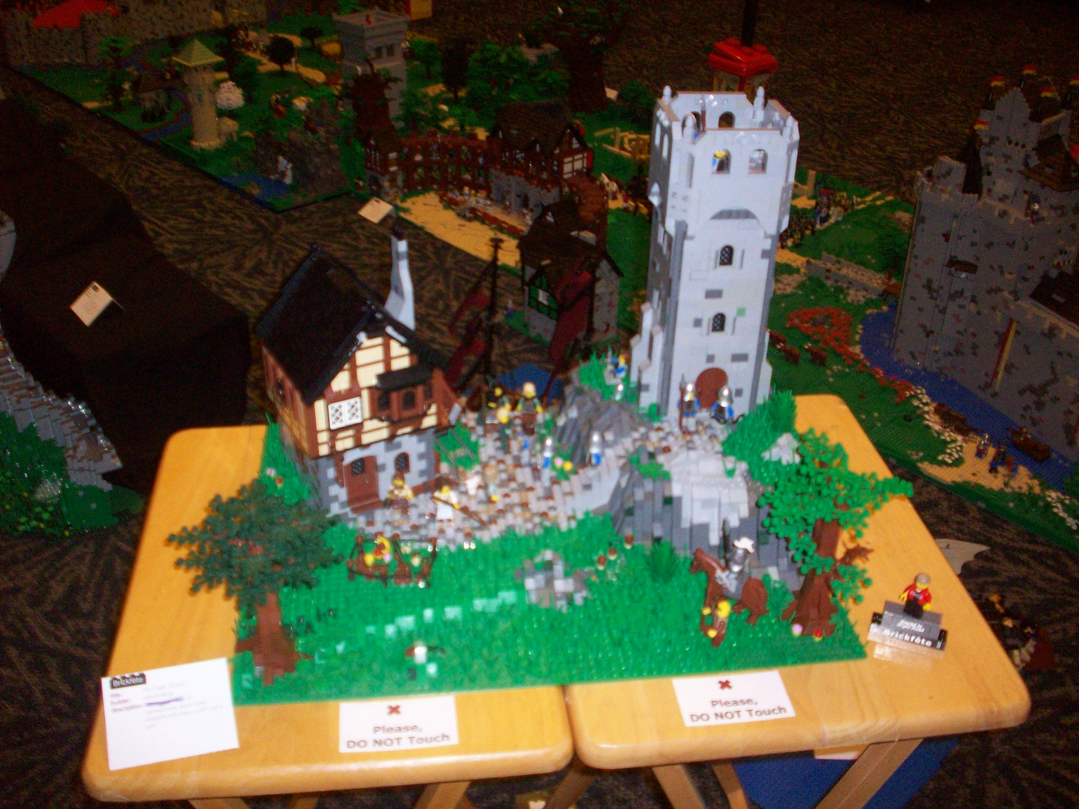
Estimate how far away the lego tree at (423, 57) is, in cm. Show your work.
Endpoints: (424, 38), (425, 78)
Actual size ≈ 16.2 cm
Size in pixels = sqrt((425 - 424)^2 + (78 - 38)^2) = 40 px
Focal length ≈ 1150 px
Depth = focal length * actual size / size in pixels = 1150 * 16.2 / 40 = 465.8 cm
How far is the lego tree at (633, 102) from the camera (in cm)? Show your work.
Endpoints: (621, 88), (650, 124)
Actual size ≈ 16.7 cm
Size in pixels = sqrt((650 - 621)^2 + (124 - 88)^2) = 46 px
Depth = focal length * actual size / size in pixels = 1150 * 16.7 / 46 = 417.5 cm
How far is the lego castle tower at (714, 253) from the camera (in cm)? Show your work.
Endpoints: (733, 91), (704, 408)
Actual size ≈ 30.0 cm
Size in pixels = sqrt((733 - 704)^2 + (408 - 91)^2) = 318 px
Depth = focal length * actual size / size in pixels = 1150 * 30.0 / 318 = 108.5 cm
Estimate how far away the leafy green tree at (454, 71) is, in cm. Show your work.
Endpoints: (466, 39), (455, 101)
Actual size ≈ 23.4 cm
Size in pixels = sqrt((466 - 455)^2 + (101 - 39)^2) = 63 px
Depth = focal length * actual size / size in pixels = 1150 * 23.4 / 63 = 427.1 cm
